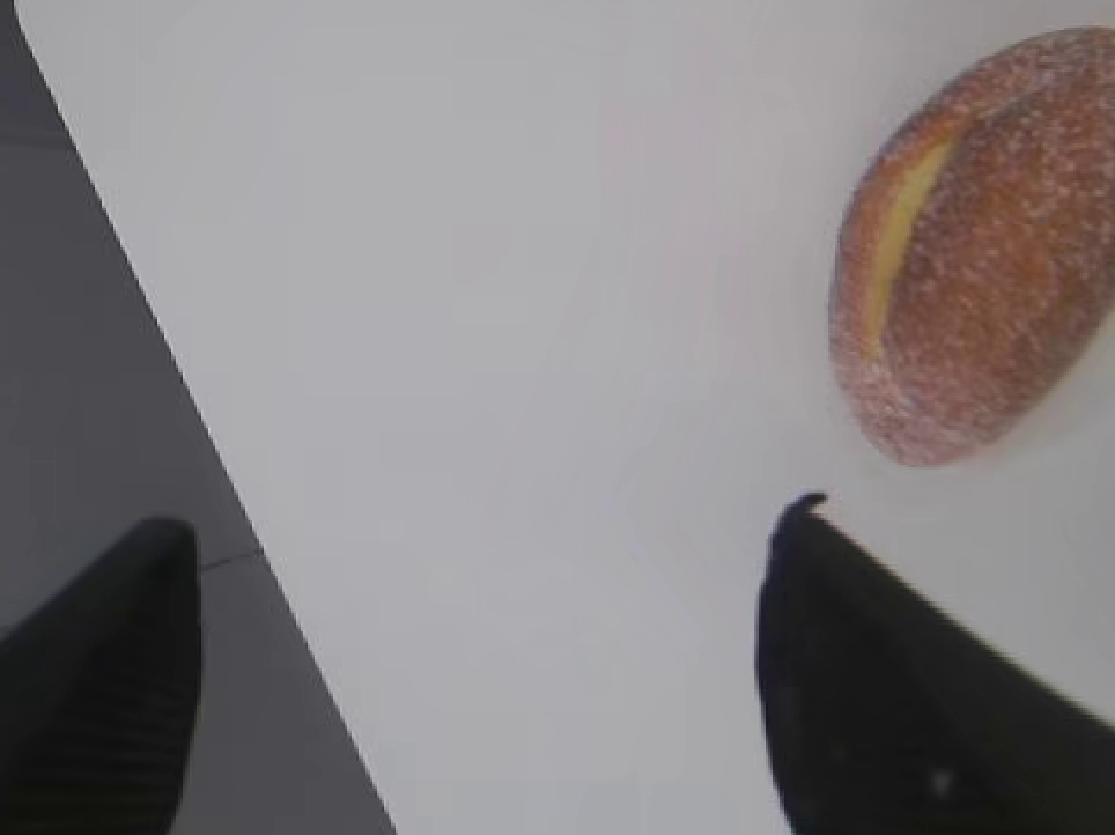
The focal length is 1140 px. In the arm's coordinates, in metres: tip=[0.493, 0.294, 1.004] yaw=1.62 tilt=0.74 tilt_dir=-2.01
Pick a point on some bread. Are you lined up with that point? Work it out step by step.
Bread: at (1000, 220)
Where the gripper would land if lowered straight down: (979, 412)
Offset right in the picture ≈ 0.005 m
Offset up in the picture ≈ 0.044 m
Picture right, in the arm's axes = (cos(yaw), sin(yaw)) = (cos(1.62), sin(1.62)) = (-0.049, 0.999)
Picture up, in the arm's axes = (-sin(yaw), cos(yaw)) = (-0.999, -0.049)
Move = offset right × picture right + offset up × picture up = 0.005 × (-0.049, 0.999) + 0.044 × (-0.999, -0.049) = (-0.044, 0.003) m
New position = tip + move = (0.493, 0.294) + (-0.044, 0.003) = (0.449, 0.297) m
Distance to move = √((-0.044)² + 0.003²) = 0.044 m
Lined up (within 0.02 m)? 0.044 ≥ 0.02, so no
